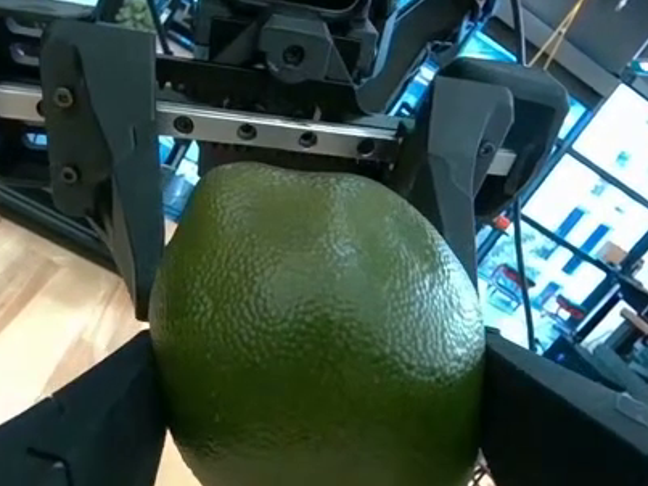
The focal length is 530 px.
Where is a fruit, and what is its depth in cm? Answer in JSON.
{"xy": [319, 330], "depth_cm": 8.0}
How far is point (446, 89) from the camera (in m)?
0.156
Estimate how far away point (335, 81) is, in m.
0.172
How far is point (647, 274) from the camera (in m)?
3.732
